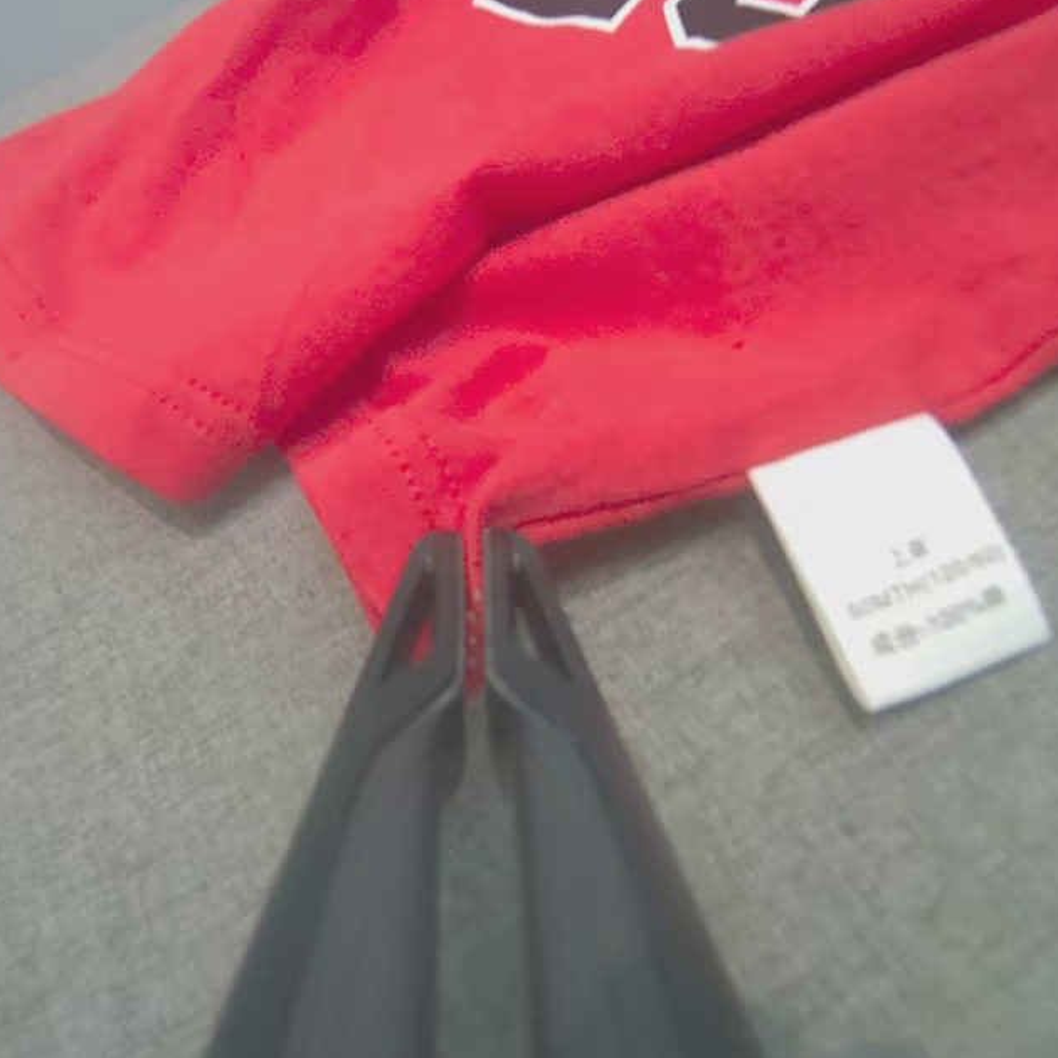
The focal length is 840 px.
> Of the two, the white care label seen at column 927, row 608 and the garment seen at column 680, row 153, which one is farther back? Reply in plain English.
I think the garment.
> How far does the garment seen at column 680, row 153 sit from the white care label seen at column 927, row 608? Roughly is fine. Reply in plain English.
8 cm or so.
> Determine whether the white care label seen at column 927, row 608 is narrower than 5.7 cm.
yes
